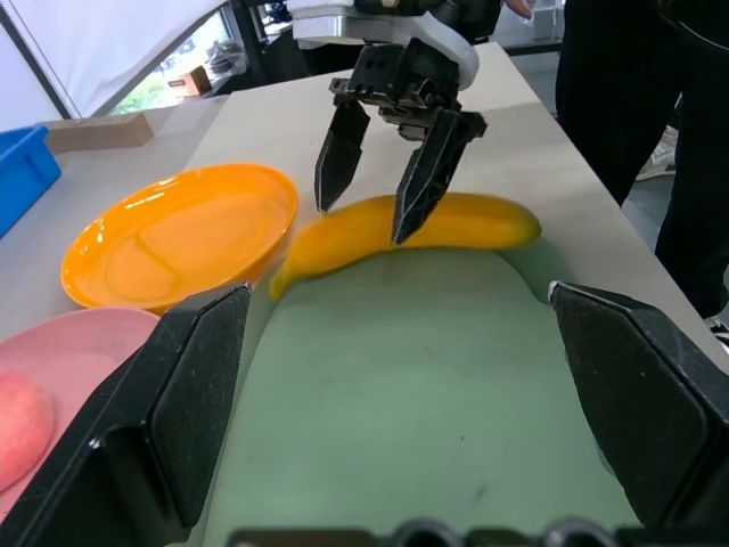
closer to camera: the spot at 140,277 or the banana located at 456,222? banana located at 456,222
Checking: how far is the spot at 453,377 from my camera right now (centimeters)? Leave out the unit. 23.3
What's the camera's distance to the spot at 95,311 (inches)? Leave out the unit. 12.1
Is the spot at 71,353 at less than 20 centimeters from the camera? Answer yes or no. No.
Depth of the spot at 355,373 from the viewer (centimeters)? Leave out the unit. 24.7
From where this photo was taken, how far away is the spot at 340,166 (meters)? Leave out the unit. 0.308
